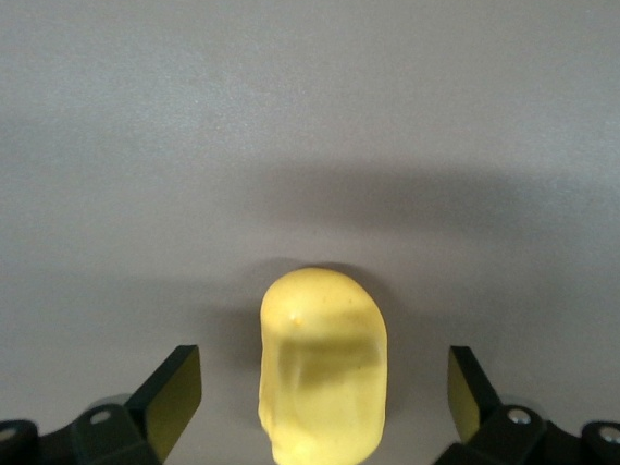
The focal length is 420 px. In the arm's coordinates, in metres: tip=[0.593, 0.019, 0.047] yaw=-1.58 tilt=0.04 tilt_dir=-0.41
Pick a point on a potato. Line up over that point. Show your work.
Potato: pixel (323, 369)
Spot straight below the gripper: (324, 374)
Gap right in the picture ≈ 0.001 m
Gap up in the picture ≈ 0.007 m
Picture right, in the arm's axes = (cos(yaw), sin(yaw)) = (cos(-1.58), sin(-1.58)) = (-0.009, -1.000)
Picture up, in the arm's axes = (-sin(yaw), cos(yaw)) = (1.000, -0.009)
Move = gap right × picture right + gap up × picture up = 0.001 × (-0.009, -1.000) + 0.007 × (1.000, -0.009) = (0.007, -0.001) m
Goal = tip + move = (0.593, 0.019) + (0.007, -0.001) = (0.600, 0.018) m
Distance to move = √(0.007² + (-0.001)²) = 0.007 m
Lined up already (within 0.02 m)? 0.007 < 0.02, so yes
